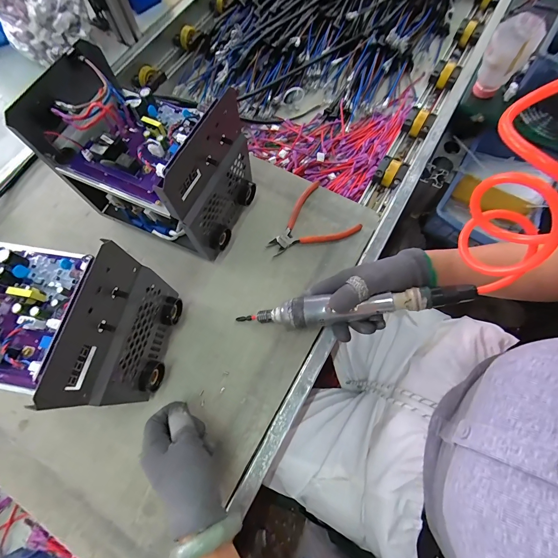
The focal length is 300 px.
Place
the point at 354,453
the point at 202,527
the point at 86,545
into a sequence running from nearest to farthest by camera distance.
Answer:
the point at 202,527 → the point at 86,545 → the point at 354,453

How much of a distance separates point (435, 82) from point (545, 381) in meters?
0.651

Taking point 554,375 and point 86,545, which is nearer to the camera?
point 554,375

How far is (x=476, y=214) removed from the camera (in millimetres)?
295

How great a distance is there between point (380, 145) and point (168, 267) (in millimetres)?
460

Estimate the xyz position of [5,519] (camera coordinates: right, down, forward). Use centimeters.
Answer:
(-39.2, 34.5, 43.4)

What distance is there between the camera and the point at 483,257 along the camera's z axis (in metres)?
0.397

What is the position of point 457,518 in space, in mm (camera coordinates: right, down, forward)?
(135, 180, 228)

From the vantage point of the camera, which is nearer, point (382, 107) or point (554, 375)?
point (554, 375)

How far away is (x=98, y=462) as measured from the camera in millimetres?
385

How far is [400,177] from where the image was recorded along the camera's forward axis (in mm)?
540

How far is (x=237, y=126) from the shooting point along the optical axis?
1.241ft

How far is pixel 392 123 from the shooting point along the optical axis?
0.634 m

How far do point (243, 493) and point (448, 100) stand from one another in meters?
0.729

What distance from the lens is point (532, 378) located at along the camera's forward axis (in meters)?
0.230

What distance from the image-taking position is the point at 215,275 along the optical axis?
47.7cm

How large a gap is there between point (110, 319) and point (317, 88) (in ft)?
2.162

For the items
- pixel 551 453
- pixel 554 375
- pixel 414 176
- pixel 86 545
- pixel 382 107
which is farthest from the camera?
pixel 382 107

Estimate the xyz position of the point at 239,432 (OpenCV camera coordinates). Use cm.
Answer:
(-5.1, 20.0, 39.2)

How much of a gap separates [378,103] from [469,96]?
168mm

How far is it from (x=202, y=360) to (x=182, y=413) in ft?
0.279

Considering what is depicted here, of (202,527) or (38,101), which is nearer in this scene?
(202,527)

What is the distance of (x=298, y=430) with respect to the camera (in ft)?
1.574
